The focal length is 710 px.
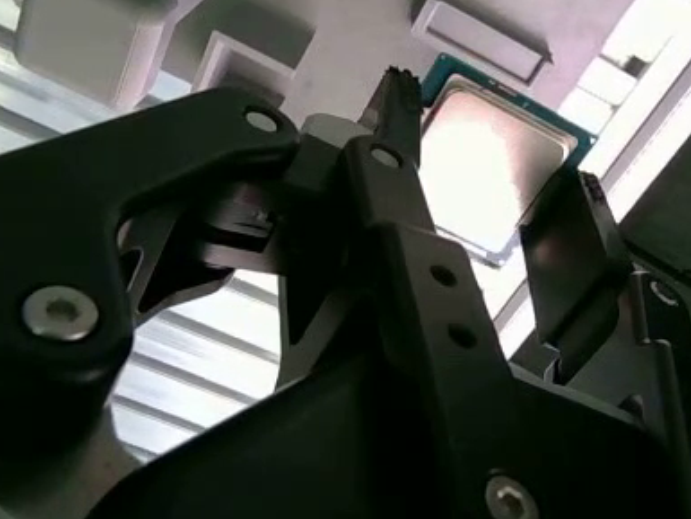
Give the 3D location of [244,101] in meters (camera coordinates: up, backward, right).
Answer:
(0.025, -0.111, -0.015)

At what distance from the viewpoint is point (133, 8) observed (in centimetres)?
15.6

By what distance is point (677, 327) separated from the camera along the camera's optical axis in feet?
0.347

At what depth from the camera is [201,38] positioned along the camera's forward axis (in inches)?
11.96

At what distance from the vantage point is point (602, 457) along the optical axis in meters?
0.081

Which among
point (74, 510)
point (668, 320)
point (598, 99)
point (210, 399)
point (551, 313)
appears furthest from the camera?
point (210, 399)

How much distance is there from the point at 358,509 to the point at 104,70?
0.130 metres

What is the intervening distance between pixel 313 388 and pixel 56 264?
0.028 m

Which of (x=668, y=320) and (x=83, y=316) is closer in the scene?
(x=83, y=316)

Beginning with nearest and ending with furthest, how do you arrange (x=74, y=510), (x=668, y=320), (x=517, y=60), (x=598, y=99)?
1. (x=74, y=510)
2. (x=668, y=320)
3. (x=517, y=60)
4. (x=598, y=99)

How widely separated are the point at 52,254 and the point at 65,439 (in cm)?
1.8

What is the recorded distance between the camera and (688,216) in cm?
127.3

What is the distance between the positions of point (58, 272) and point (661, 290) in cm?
9.2

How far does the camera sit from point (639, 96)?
297 mm

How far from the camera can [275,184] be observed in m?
0.106

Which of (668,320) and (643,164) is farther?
(643,164)

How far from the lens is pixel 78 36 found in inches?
6.31

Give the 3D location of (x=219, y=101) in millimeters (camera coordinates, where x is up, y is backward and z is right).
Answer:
(24, -109, -19)

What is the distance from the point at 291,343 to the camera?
0.112 meters

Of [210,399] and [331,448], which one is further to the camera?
[210,399]

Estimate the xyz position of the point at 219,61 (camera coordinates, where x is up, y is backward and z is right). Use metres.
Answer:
(0.076, -0.273, -0.048)

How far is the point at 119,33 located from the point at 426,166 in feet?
0.242

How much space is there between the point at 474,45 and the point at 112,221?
0.741 ft
